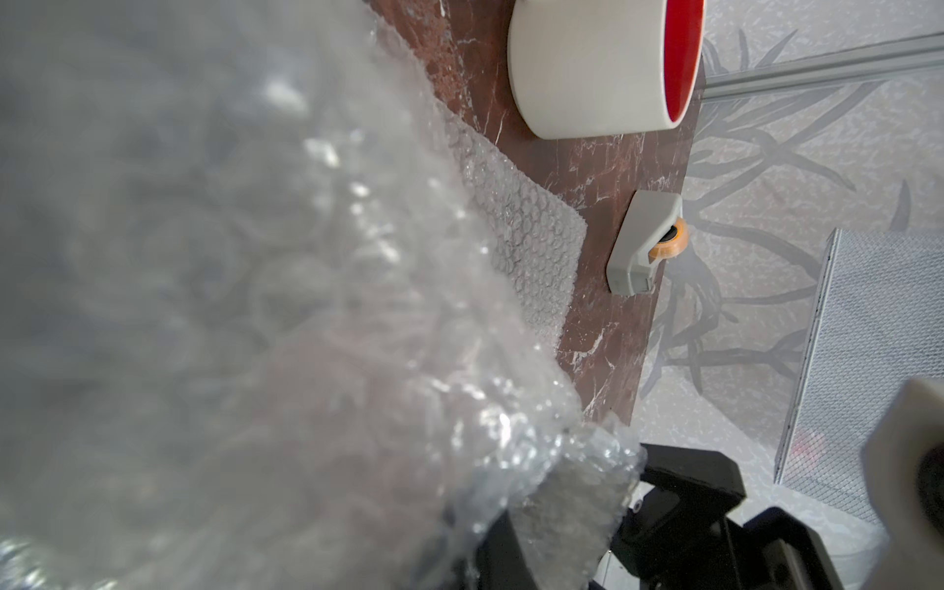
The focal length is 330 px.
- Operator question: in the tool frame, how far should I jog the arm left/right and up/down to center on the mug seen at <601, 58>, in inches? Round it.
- 2 in right / 4 in up
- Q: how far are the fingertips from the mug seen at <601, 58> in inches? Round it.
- around 7 in
